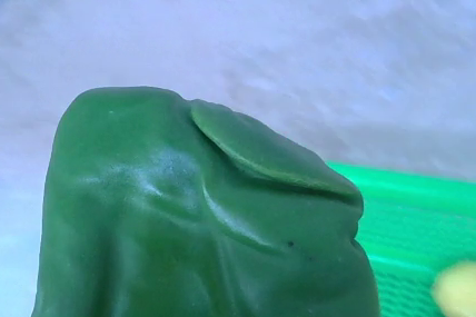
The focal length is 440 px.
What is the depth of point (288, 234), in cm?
7.3
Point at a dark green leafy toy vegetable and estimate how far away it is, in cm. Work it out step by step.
Location: (200, 290)
Endpoints: (38, 277), (373, 277)
Size in pixels = 373 - 38 = 335 px
Physical size ≈ 5.8 cm
Depth = focal length × physical size / size in pixels = 440 × 5.8 / 335 = 7.6 cm
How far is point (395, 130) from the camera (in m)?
0.398
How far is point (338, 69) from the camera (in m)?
0.442
